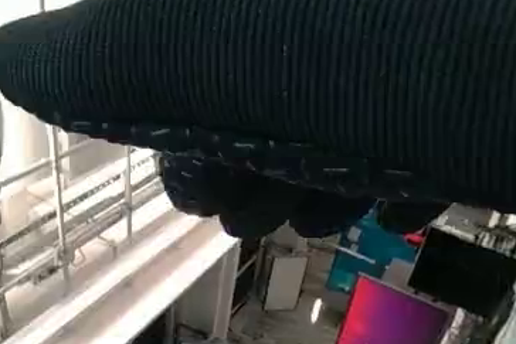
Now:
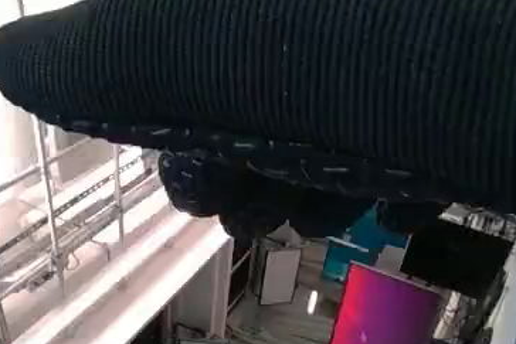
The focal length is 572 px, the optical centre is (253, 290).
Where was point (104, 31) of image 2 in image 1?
on the gripper
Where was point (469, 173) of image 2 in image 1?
on the gripper
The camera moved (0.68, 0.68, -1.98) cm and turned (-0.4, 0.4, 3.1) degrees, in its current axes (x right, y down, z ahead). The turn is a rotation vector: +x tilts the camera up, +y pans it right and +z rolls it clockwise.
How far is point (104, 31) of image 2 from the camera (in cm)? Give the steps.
In image 1: it moves with the camera, so can't triangulate
Depth by eye ≈ 7.2 cm
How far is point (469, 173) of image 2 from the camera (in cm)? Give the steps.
In image 1: it moves with the camera, so can't triangulate
Depth by eye ≈ 6.1 cm
